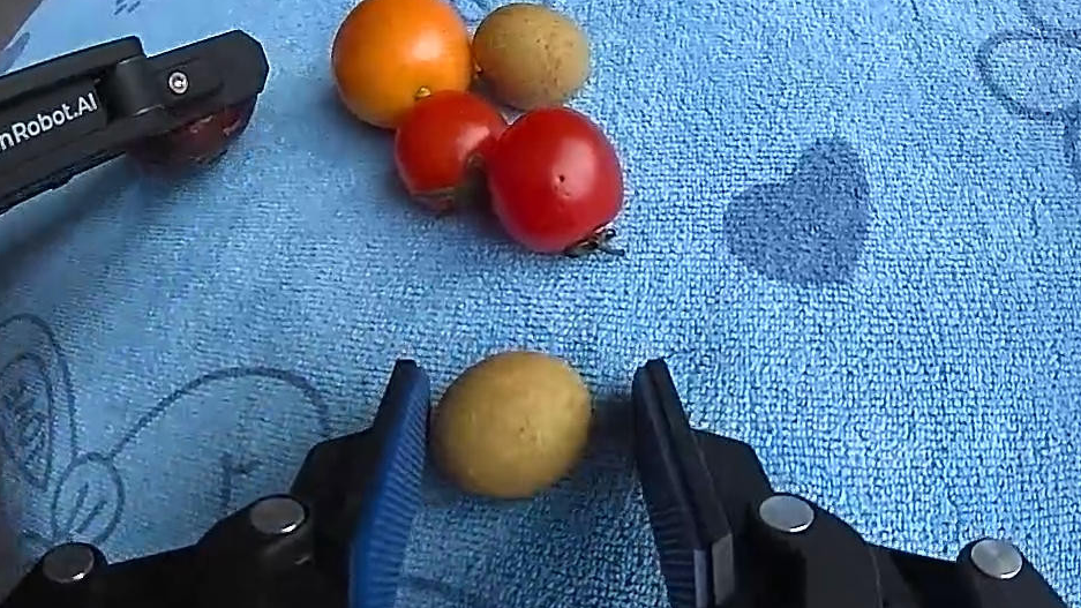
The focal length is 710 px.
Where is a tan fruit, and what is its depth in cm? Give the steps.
Position in the image: (509, 429)
Edge pixels: (432, 424), (588, 424)
Size in the image = 588 − 432 = 156 px
Actual size ≈ 2.6 cm
Depth = focal length × actual size / size in the image = 710 × 2.6 / 156 = 11.8 cm
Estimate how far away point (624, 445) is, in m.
0.12
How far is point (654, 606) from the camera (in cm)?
10.2
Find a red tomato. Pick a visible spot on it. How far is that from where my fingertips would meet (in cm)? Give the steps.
Where the fingertips would meet: pixel (529, 399), depth ≈ 12.9 cm
Red tomato: pixel (554, 170), depth ≈ 13.7 cm
Ahead = object depth − fingertip depth = 13.7 − 12.9 = 0.8 cm
Right of the fingertips ≈ 0.5 cm
Down from the fingertips ≈ -4.3 cm
Straight-line distance = √(ahead² + right² + down²) = √(0.8² + 0.5² + (-4.3)²) = 4.4 cm
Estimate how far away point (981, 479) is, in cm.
9.6
